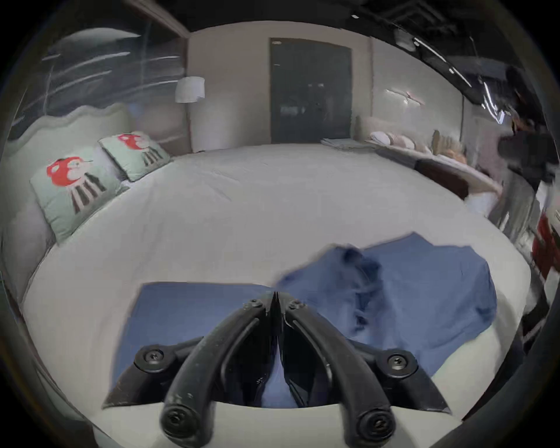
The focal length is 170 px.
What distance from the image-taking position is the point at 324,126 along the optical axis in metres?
2.497

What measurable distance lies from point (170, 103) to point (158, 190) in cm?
216.1

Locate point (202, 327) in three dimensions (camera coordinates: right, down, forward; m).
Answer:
(-0.075, 0.100, 0.128)

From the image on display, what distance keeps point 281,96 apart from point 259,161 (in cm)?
234.1

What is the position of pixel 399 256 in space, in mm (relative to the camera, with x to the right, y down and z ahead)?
(172, 48, 198)

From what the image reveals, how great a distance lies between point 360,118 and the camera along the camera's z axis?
7.433 feet

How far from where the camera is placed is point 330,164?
61.0 cm

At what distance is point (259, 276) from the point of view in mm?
184

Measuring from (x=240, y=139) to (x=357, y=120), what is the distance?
6.843ft

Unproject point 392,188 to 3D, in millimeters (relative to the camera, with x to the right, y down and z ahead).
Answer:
(331, -103, 413)

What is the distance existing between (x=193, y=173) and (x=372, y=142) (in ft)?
8.794

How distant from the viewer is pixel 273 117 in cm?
235.3

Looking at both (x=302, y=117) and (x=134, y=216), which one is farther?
(x=302, y=117)

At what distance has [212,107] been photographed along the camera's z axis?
6.960ft

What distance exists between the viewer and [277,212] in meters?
0.301

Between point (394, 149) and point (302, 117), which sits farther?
point (302, 117)

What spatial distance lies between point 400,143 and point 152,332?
327.6 centimetres

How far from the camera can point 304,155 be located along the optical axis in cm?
77.5

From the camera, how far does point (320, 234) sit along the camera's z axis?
24.6 centimetres

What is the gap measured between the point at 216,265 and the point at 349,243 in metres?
0.185

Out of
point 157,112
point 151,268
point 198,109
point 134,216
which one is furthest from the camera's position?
point 198,109

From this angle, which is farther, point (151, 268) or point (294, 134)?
point (294, 134)

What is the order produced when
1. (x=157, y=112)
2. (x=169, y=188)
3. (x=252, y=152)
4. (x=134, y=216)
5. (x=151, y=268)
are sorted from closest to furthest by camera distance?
(x=151, y=268)
(x=134, y=216)
(x=169, y=188)
(x=252, y=152)
(x=157, y=112)
